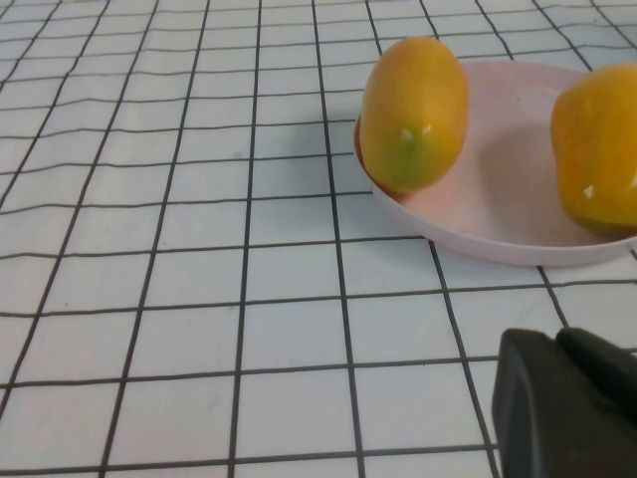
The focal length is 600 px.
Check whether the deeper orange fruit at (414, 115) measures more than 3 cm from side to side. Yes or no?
yes

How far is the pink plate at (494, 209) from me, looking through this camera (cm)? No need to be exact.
32 cm

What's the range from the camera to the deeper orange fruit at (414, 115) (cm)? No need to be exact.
29 cm

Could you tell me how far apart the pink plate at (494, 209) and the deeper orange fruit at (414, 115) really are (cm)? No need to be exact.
7 cm

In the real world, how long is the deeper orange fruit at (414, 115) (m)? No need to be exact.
0.09 m

